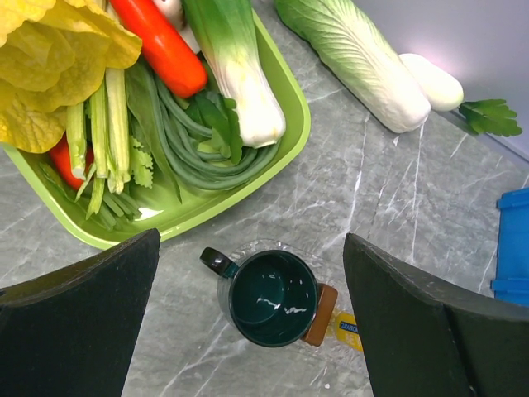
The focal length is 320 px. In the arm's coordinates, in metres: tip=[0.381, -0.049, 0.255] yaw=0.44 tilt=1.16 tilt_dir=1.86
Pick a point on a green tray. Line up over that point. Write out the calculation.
Green tray: at (173, 212)
Spot straight below the gripper: (188, 264)
Gap right in the image ≈ -0.021 m
Gap up in the image ≈ 0.056 m
Image right, in the arm's axes = (cos(yaw), sin(yaw)) = (cos(0.44), sin(0.44)) = (0.905, 0.426)
Image up, in the arm's axes = (-sin(yaw), cos(yaw)) = (-0.426, 0.905)
Move = gap right × image right + gap up × image up = -0.021 × (0.905, 0.426) + 0.056 × (-0.426, 0.905) = (-0.043, 0.042) m
New position = tip + move = (0.381, -0.049) + (-0.043, 0.042) = (0.338, -0.007) m
Length of the move = √((-0.043)² + 0.042²) = 0.060 m
Lined up to begin with (within 0.02 m)? 0.060 ≥ 0.02, so no
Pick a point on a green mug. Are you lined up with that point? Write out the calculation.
Green mug: at (267, 293)
Spot straight below the gripper: (188, 264)
Gap right in the image ≈ 0.091 m
Gap up in the image ≈ -0.031 m
Image right, in the arm's axes = (cos(yaw), sin(yaw)) = (cos(0.44), sin(0.44)) = (0.905, 0.426)
Image up, in the arm's axes = (-sin(yaw), cos(yaw)) = (-0.426, 0.905)
Move = gap right × image right + gap up × image up = 0.091 × (0.905, 0.426) + (-0.031) × (-0.426, 0.905) = (0.096, 0.011) m
New position = tip + move = (0.381, -0.049) + (0.096, 0.011) = (0.477, -0.038) m
Length of the move = √(0.096² + 0.011²) = 0.097 m
Lined up (within 0.02 m)? 0.097 ≥ 0.02, so no
